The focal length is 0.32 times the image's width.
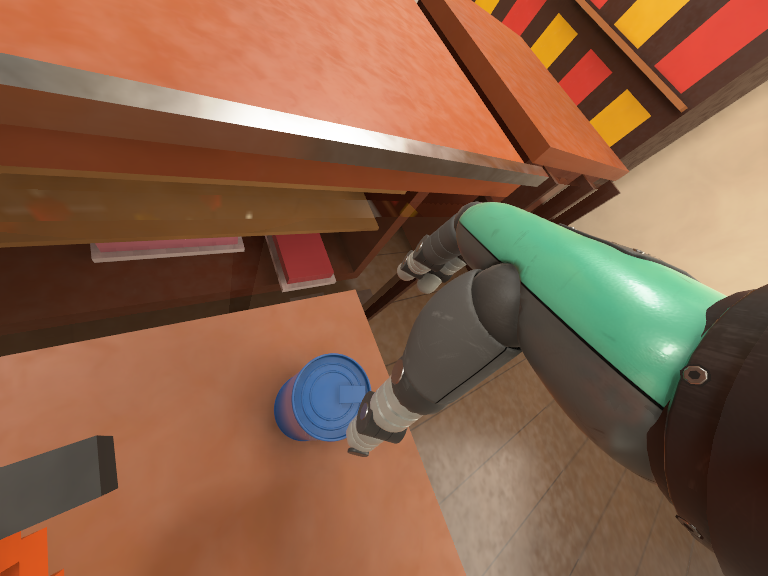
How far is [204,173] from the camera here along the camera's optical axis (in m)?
0.33

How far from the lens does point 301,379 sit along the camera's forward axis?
218mm

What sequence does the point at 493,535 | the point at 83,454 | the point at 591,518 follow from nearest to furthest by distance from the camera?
1. the point at 83,454
2. the point at 493,535
3. the point at 591,518

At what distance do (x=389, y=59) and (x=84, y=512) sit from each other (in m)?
0.78

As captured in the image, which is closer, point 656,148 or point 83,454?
point 83,454

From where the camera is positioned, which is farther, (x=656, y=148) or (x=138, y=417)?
(x=656, y=148)

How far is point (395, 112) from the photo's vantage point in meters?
0.48

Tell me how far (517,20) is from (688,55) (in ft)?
4.38

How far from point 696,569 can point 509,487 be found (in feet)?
5.29

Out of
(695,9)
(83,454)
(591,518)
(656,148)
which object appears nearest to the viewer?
(83,454)

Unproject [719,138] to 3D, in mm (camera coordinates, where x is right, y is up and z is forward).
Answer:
(2385, 1063, 1923)

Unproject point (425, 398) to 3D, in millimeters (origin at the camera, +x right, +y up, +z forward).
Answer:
(18, -47, 116)

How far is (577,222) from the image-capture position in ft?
8.80

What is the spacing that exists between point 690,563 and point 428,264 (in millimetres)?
2982

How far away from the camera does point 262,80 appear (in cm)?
35.0

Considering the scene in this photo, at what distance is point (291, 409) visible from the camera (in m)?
0.21

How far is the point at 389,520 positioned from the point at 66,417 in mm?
295

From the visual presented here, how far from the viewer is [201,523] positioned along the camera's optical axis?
0.22 metres

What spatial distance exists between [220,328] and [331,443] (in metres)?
0.17

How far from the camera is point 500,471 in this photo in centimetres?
134.2

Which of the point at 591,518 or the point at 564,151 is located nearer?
the point at 564,151

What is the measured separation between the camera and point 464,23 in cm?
114.3

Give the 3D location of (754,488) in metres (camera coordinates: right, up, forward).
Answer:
(0.052, -0.028, 0.038)
